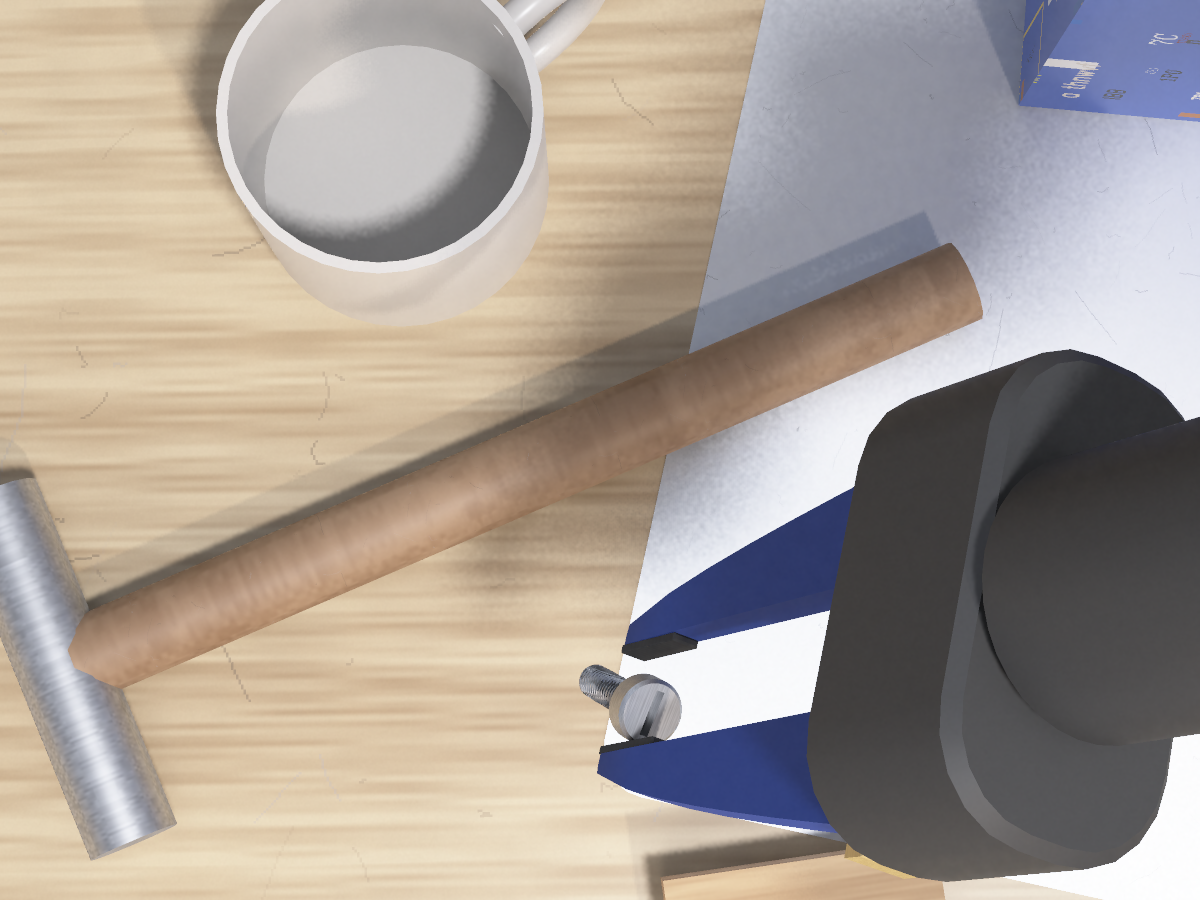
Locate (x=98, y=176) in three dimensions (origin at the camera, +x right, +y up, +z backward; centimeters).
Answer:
(-15.3, 8.3, -82.4)

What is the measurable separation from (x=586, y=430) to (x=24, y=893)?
0.215 m

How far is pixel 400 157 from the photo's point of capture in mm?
821

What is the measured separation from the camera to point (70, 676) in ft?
2.556

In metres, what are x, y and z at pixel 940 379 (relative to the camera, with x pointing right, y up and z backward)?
(0.103, 0.021, -0.816)

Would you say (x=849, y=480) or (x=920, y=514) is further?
(x=849, y=480)

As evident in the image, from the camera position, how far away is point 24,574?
0.783 meters

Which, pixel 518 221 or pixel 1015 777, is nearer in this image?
pixel 1015 777

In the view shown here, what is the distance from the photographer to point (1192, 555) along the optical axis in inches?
16.13

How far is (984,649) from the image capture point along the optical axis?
455mm

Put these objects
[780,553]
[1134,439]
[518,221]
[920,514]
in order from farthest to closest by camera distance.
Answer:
[518,221], [780,553], [920,514], [1134,439]

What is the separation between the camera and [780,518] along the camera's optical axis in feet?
2.662

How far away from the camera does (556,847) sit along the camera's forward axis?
0.800 metres

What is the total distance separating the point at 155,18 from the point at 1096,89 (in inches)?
11.25

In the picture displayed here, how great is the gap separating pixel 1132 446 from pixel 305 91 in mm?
436

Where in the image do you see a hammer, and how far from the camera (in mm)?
[404, 527], 785 mm

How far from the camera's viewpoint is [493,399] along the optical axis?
816mm

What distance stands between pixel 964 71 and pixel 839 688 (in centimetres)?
38.7
